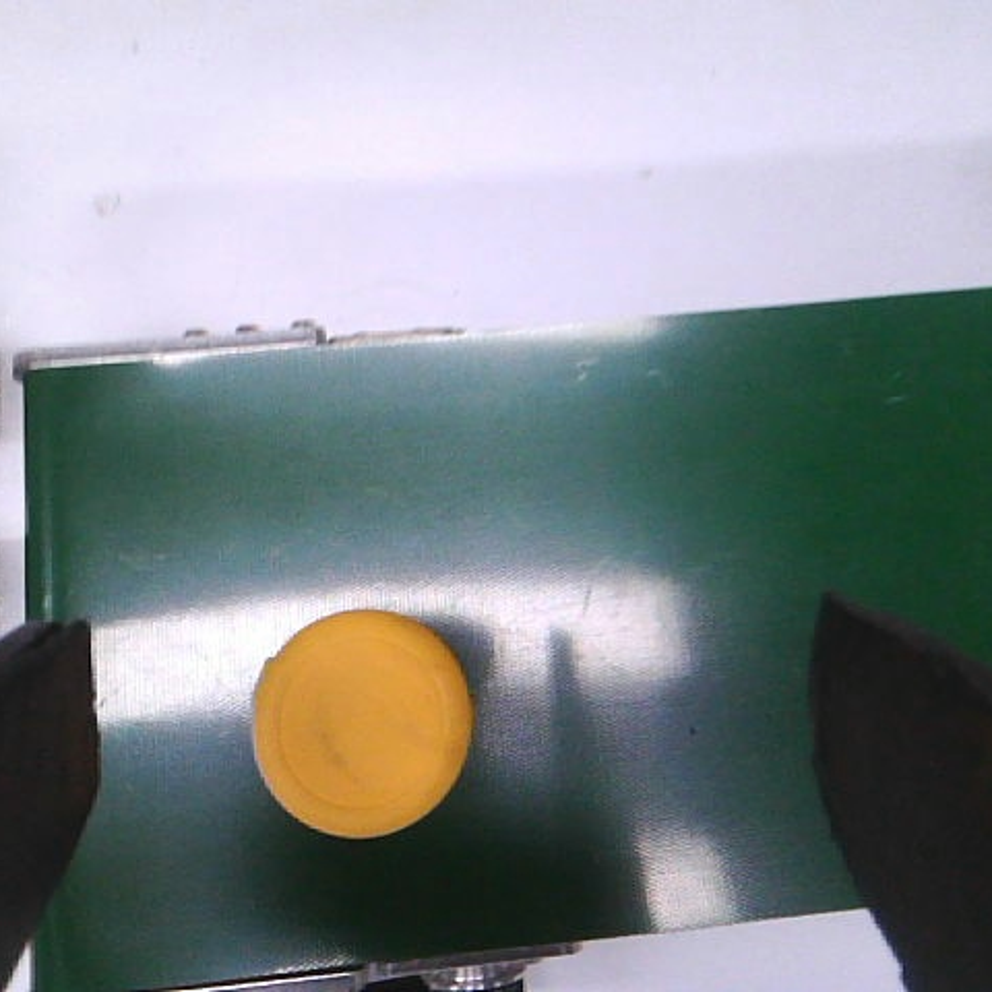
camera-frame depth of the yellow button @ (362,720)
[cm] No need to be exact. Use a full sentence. From where the picture was taken, the yellow button @ (362,720) is about 18 centimetres away.
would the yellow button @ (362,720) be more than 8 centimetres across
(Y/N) N.
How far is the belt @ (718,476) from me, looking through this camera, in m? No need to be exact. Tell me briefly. The belt @ (718,476) sits 0.25 metres from the camera.
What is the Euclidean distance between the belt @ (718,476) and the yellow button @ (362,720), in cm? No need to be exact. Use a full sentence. A straight line from the belt @ (718,476) to the yellow button @ (362,720) would be 12 centimetres long.
